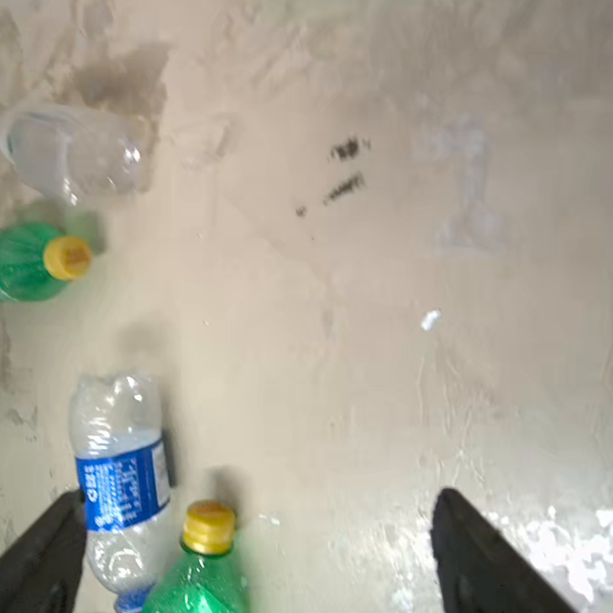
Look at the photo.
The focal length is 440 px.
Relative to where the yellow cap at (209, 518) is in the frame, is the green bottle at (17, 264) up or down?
Up

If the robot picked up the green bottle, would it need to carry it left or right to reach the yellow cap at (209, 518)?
Right

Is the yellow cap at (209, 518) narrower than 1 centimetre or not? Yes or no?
No

